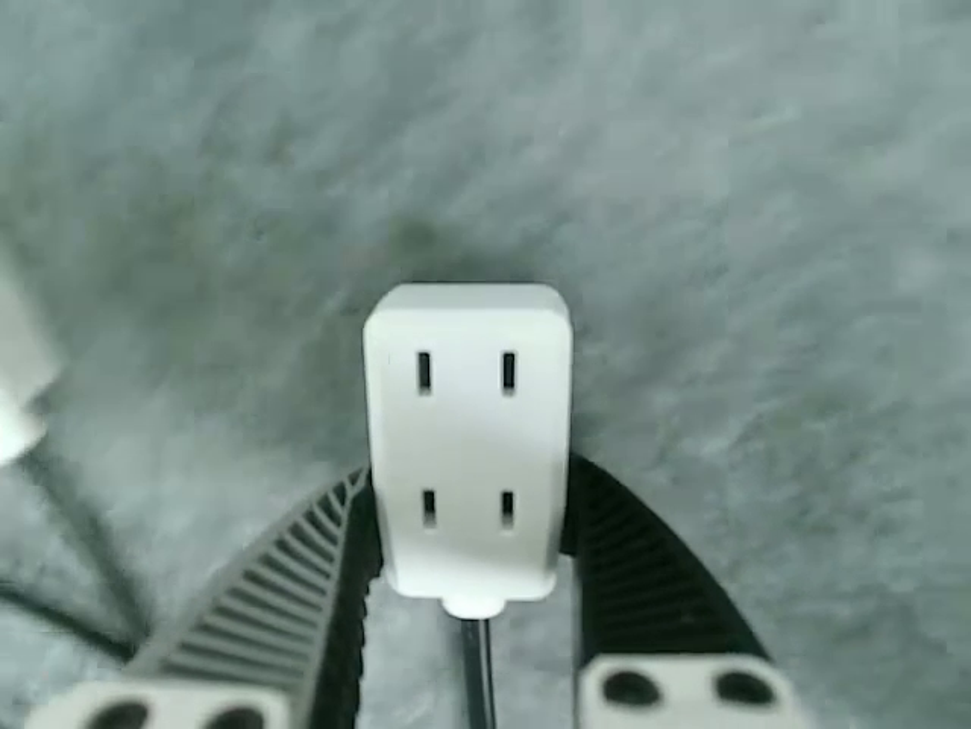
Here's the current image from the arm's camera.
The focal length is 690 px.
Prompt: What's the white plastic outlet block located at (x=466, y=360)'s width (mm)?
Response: 32 mm, roughly.

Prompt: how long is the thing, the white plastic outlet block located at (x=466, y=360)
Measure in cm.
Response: Looks like 5.9 cm.

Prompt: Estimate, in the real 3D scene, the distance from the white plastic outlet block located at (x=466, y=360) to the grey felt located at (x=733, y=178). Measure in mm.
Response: Around 52 mm.

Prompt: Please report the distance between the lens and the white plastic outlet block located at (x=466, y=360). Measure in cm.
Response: It's about 10.5 cm away.

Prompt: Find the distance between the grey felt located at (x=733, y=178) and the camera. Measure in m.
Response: 0.111 m from the camera.

